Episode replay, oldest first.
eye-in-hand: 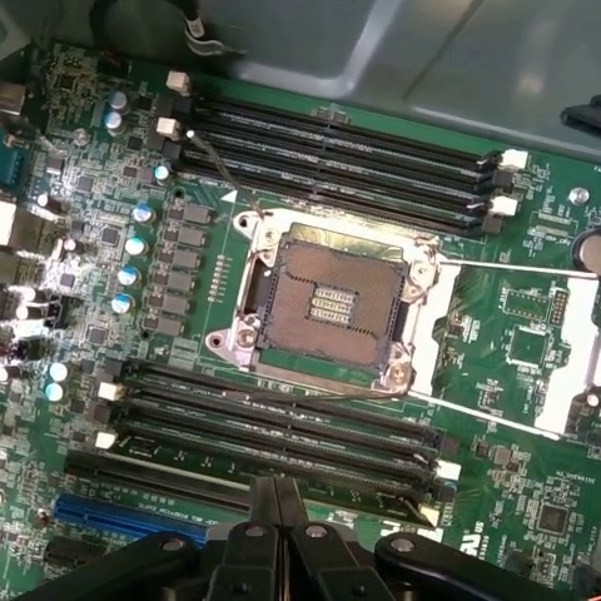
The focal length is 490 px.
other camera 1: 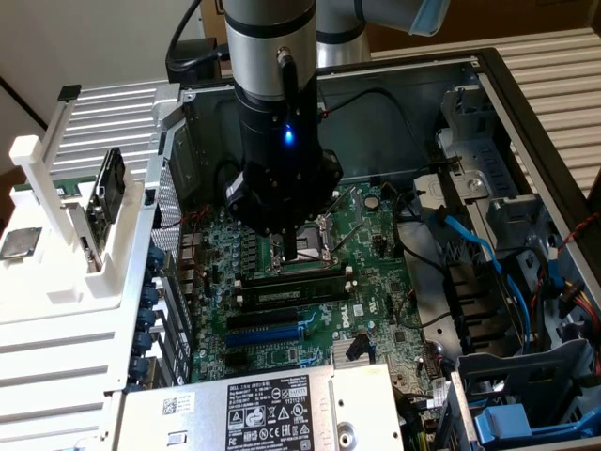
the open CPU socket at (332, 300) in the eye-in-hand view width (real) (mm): 86
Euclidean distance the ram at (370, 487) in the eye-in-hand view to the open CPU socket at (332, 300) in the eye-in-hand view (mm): 86
